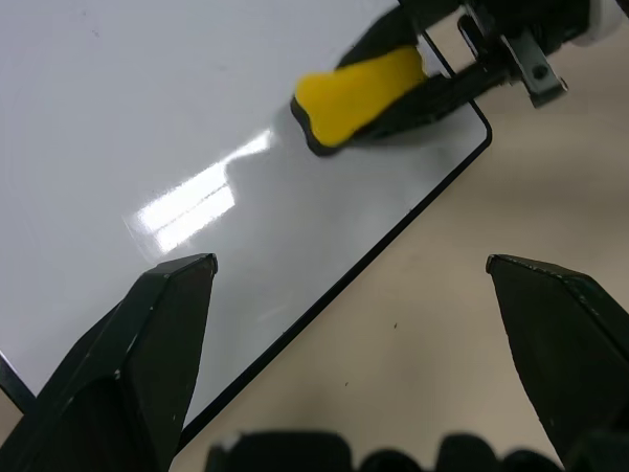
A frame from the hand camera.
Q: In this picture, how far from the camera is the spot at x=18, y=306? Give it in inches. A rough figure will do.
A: 5 inches
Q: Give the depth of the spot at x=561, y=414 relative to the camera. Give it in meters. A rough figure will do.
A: 0.07 meters
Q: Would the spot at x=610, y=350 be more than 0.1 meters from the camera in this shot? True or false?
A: False
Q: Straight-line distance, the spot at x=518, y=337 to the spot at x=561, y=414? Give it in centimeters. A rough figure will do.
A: 2 centimeters
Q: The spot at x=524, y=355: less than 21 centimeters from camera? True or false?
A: True
